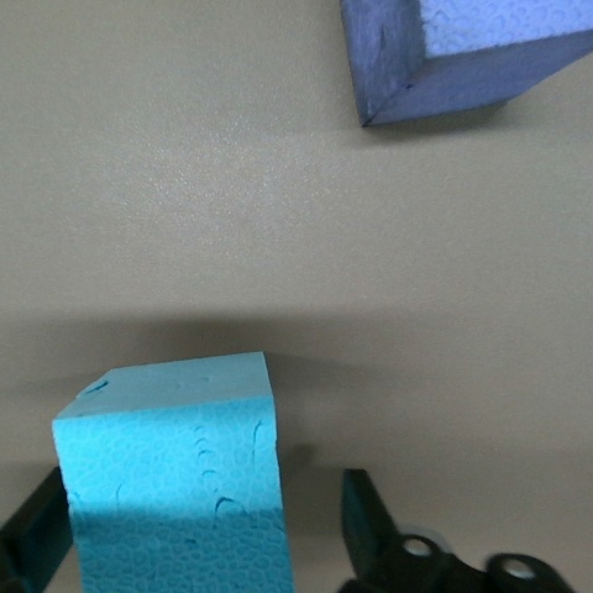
Input: I need to point straight at the block @ (171, 482). How much left/right, how much up/down, in inches? Tell me briefly.
Output: 0.3 inches to the left and 0.7 inches up, roughly.
